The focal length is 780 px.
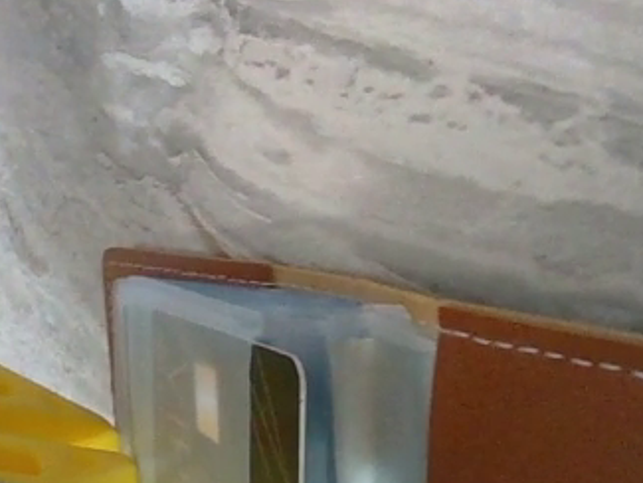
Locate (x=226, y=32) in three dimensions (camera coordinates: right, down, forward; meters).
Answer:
(-0.016, -0.033, 0.128)

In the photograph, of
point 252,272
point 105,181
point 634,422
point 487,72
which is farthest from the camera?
point 105,181

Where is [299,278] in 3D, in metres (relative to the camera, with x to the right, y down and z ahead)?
(-0.003, 0.006, 0.118)

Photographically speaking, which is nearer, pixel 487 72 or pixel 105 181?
pixel 487 72

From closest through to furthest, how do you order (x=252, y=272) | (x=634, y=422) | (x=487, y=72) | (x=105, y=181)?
1. (x=634, y=422)
2. (x=487, y=72)
3. (x=252, y=272)
4. (x=105, y=181)

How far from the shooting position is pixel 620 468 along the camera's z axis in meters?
0.070

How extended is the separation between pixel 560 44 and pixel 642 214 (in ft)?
0.064

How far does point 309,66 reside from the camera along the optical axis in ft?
0.371

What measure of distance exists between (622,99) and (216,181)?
7.3 cm

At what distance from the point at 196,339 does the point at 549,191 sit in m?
0.059

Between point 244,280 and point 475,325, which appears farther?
point 244,280

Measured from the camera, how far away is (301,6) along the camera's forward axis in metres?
0.113

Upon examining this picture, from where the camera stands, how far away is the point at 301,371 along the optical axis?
9.6 cm

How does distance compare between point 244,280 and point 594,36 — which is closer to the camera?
point 594,36

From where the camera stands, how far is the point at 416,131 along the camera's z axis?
10.0 cm

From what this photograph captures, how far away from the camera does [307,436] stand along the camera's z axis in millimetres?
96

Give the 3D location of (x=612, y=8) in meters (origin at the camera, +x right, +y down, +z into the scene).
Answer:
(0.028, -0.022, 0.080)

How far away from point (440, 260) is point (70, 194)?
113 millimetres

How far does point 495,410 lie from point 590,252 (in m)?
0.019

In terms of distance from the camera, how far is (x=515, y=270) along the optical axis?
0.091 meters

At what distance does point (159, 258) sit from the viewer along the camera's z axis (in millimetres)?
148

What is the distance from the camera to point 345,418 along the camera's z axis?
0.097m
